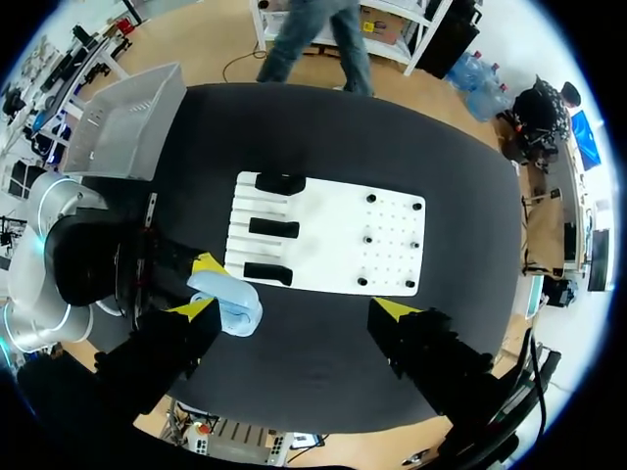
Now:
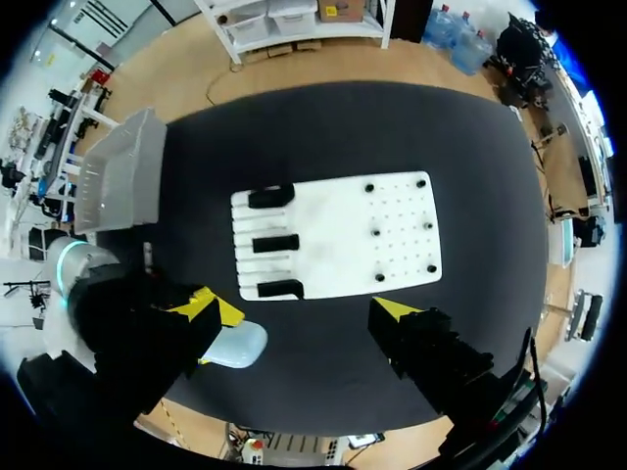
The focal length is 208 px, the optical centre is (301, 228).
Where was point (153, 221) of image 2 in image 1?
[148, 179]
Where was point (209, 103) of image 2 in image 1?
[223, 80]
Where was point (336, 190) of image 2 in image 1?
[340, 192]
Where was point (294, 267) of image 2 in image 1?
[284, 254]
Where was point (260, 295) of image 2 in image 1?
[245, 274]
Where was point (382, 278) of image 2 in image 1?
[364, 282]
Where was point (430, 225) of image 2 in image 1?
[416, 245]
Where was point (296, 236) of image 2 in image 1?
[297, 225]
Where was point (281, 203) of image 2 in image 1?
[288, 191]
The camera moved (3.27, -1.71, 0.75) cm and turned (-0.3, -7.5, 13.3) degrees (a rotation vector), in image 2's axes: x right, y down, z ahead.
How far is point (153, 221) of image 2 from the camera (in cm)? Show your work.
Match in image 1: (148, 179)
Lens distortion: too large to triangulate
Depth by eye ≈ 32.2 cm
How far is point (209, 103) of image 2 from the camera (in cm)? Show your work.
Match in image 1: (223, 80)
Lens distortion: too large to triangulate
Depth by eye ≈ 121.4 cm
